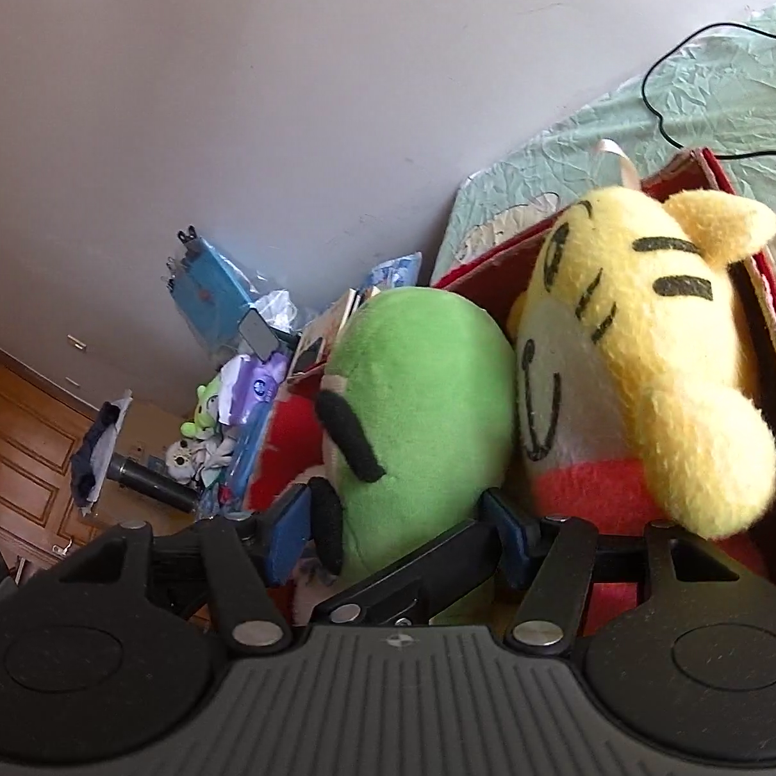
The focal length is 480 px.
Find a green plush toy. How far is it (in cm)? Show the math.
Location: (416, 405)
Edges: (326, 434), (513, 444)
Size in the image = sqrt((513 - 326)^2 + (444 - 434)^2) = 187 px
Actual size ≈ 6.0 cm
Distance from the camera = focal length * actual size / size in the image = 480 * 6.0 / 187 = 15.4 cm
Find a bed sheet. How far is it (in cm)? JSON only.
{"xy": [736, 90], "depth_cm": 28.1}
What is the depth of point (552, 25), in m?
0.396
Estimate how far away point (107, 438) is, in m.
1.061
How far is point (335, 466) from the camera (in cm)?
16.2
